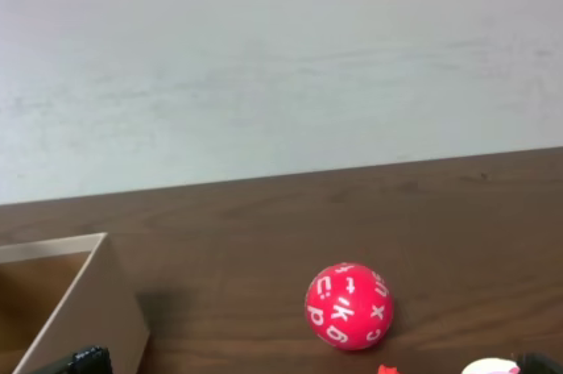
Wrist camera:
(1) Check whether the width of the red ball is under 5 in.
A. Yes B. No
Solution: A
